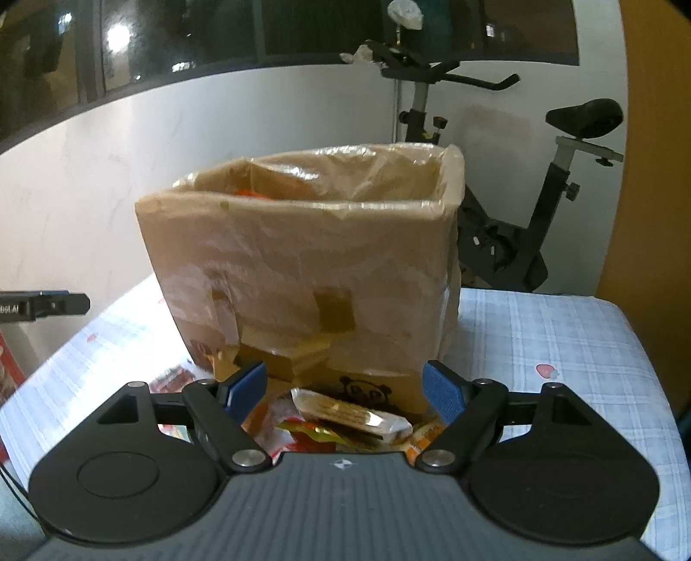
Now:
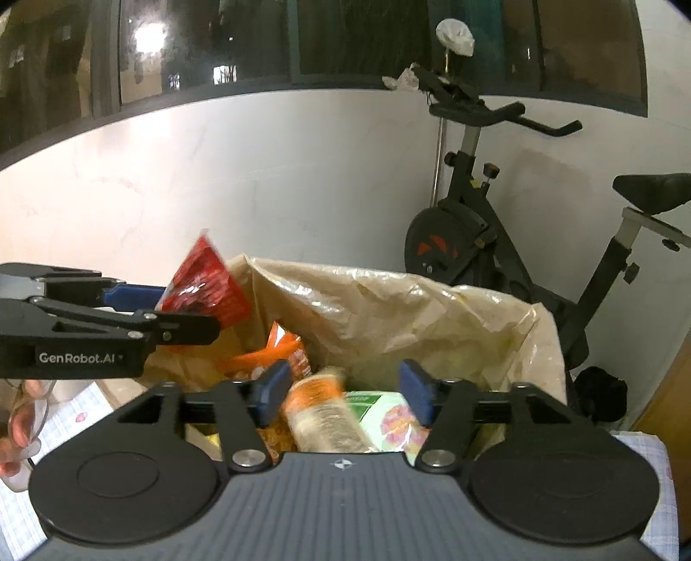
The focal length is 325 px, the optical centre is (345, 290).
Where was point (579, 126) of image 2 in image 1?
[517, 79]
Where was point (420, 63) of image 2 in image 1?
[374, 39]
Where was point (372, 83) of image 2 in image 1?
[331, 59]
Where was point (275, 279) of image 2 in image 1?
[271, 166]
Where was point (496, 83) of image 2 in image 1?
[442, 51]
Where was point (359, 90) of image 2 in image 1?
[319, 65]
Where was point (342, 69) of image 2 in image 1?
[303, 49]
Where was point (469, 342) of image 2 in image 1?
[411, 180]
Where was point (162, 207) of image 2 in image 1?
[147, 178]
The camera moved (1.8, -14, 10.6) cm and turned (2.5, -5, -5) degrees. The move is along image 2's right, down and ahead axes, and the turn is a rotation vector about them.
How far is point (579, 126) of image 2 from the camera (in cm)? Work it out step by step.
Same point in image 1: (517, 79)
Lens distortion: too large to triangulate
Depth by eye ≈ 68.9 cm
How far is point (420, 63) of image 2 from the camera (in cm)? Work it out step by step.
Same point in image 1: (374, 39)
Lens distortion: too large to triangulate
Depth by eye ≈ 121.2 cm
